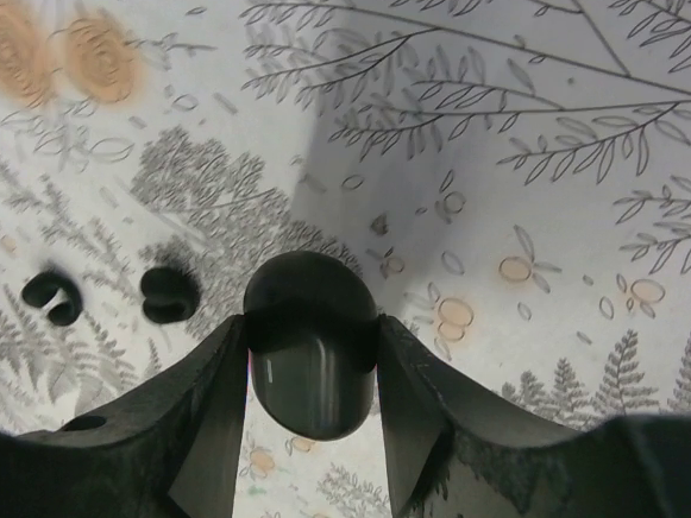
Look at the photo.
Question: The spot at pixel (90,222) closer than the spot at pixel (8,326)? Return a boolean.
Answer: True

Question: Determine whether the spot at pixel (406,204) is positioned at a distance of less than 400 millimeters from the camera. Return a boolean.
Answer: True

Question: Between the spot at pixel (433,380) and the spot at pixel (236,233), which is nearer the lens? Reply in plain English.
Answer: Looking at the spot at pixel (236,233) and the spot at pixel (433,380), what sits nearer the lens is the spot at pixel (433,380).

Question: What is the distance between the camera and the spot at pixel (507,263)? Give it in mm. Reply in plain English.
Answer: The camera's distance to the spot at pixel (507,263) comes out to 151 millimeters.

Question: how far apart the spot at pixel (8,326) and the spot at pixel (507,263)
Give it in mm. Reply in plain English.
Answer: The estimated distance from the spot at pixel (507,263) to the spot at pixel (8,326) is 257 millimeters.

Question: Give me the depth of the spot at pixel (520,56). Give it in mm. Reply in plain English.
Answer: The range from the camera to the spot at pixel (520,56) is 125 millimeters.

